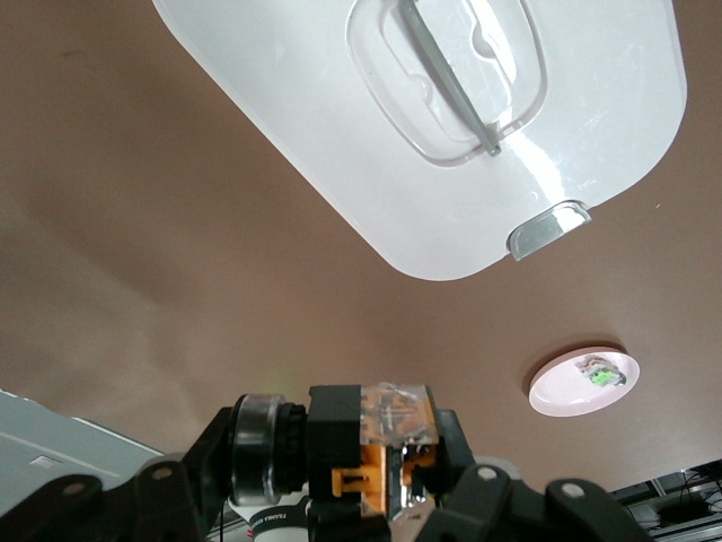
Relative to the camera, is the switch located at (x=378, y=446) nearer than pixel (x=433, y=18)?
Yes
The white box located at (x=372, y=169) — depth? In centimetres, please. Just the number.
30.4
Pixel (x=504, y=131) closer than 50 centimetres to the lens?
Yes
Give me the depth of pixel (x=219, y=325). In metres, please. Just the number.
0.604
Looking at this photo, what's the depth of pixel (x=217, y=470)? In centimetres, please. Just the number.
12.9
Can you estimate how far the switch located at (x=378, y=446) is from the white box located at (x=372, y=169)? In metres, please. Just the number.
0.216
